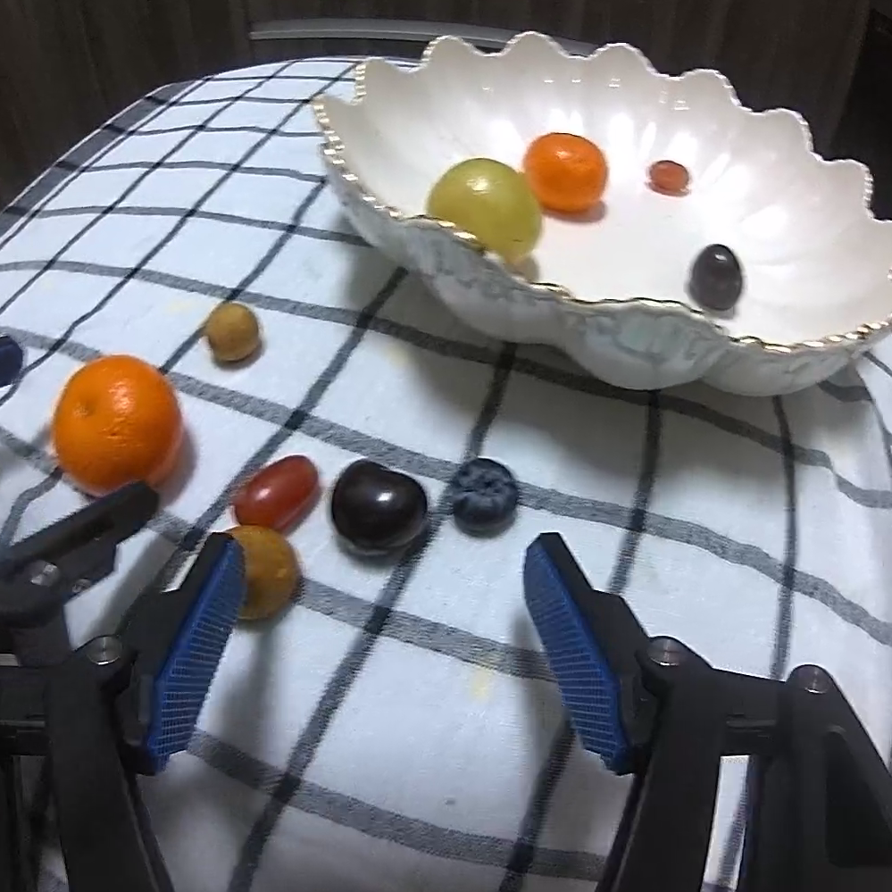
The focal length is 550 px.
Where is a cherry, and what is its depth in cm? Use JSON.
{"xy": [379, 508], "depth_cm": 14.7}
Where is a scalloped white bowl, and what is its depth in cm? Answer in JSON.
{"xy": [645, 350], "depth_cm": 13.8}
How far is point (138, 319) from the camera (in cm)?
22.8
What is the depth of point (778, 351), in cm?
12.3
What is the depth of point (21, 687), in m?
0.07
